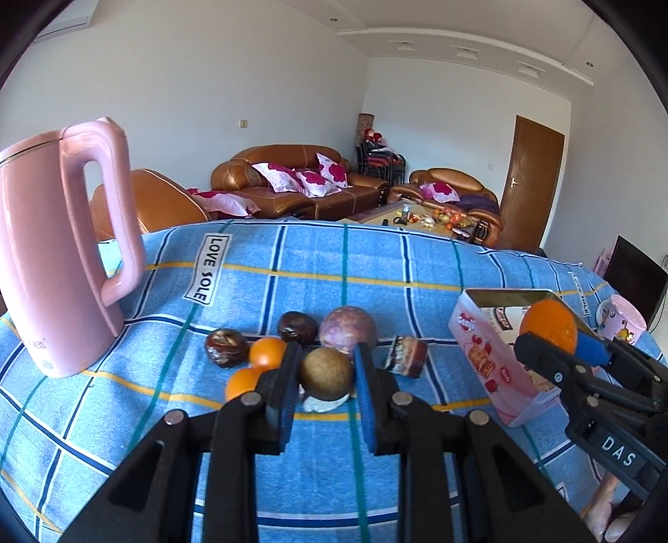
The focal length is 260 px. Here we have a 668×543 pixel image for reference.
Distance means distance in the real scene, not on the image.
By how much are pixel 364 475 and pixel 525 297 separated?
314 mm

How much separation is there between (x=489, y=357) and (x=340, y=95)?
163.24 inches

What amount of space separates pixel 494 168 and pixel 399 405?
441.6cm

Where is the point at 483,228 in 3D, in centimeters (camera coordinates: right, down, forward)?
(192.4, -70.5, 265.8)

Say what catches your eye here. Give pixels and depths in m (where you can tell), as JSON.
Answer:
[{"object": "box", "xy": [497, 368], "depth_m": 0.179}, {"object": "tall pink kettle", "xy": [63, 259]}, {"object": "small brown round fruit", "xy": [327, 374], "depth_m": 0.102}, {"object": "orange", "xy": [549, 326]}, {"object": "pink cup", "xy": [622, 322]}, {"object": "purple round fruit", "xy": [347, 330], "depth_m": 0.195}]

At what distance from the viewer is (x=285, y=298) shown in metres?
0.265

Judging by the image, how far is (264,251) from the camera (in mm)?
290

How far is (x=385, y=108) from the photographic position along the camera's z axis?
11.570ft

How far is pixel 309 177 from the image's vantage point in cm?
235.8

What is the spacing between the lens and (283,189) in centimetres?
200.9

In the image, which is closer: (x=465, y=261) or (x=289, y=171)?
(x=465, y=261)

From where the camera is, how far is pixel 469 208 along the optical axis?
2.858m

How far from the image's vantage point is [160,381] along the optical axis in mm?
166

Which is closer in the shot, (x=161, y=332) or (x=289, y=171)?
(x=161, y=332)

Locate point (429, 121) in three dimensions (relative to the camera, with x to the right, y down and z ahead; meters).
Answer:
(1.675, -2.667, 3.290)

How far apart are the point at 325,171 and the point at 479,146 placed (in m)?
2.608

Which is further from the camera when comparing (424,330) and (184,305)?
(424,330)

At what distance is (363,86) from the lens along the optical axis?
135.40 inches
